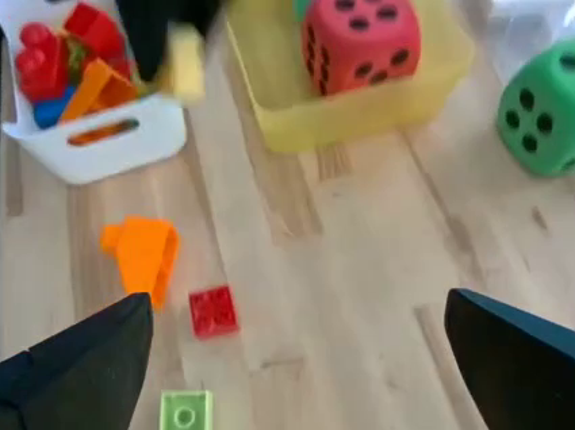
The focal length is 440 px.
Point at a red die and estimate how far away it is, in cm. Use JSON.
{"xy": [359, 33], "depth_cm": 34.4}
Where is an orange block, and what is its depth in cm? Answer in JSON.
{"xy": [142, 241], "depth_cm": 33.6}
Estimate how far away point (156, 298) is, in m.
0.333
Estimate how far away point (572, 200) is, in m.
0.363
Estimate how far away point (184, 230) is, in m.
0.373
